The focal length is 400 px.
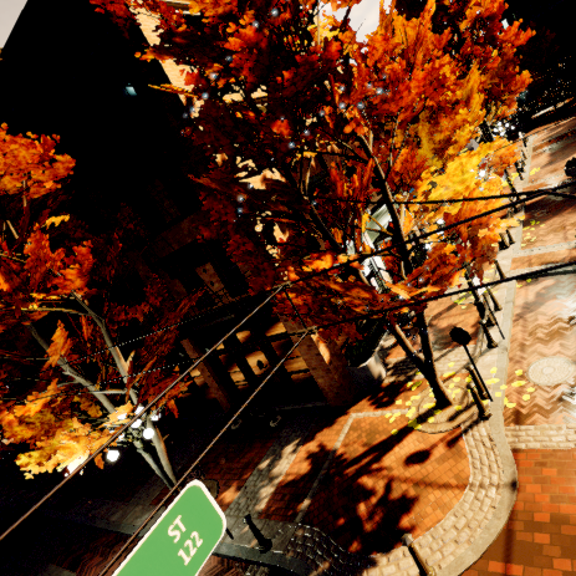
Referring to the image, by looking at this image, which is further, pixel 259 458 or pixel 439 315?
pixel 439 315

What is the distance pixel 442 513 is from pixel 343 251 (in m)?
5.39

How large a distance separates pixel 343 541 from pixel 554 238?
43.4 feet

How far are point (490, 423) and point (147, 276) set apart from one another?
1144 centimetres

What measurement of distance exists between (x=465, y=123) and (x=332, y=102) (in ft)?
24.2

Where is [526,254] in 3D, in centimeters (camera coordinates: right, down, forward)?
(911, -130, 1432)

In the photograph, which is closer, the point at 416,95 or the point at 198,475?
the point at 416,95

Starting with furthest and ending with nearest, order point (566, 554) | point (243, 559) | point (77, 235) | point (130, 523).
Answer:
point (130, 523)
point (77, 235)
point (243, 559)
point (566, 554)

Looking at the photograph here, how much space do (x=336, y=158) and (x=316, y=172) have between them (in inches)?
74.4

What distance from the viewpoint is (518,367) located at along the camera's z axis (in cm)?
963

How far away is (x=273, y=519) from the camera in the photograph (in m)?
9.73

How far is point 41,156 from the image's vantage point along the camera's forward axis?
370 inches

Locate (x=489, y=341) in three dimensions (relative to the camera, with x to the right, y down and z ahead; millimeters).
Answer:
(5529, 1427, 10575)

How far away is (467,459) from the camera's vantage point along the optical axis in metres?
8.16

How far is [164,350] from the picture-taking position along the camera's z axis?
9589 mm

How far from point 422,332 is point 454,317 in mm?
4759

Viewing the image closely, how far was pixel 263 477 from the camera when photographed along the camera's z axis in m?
11.3

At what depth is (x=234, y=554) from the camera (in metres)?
9.42

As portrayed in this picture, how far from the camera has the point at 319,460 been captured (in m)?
10.6

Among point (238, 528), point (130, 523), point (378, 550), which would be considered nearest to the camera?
point (378, 550)

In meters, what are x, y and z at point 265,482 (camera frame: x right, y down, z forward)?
(-0.52, 5.03, 11.07)

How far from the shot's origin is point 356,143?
56.5 feet

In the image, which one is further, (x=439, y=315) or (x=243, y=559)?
(x=439, y=315)
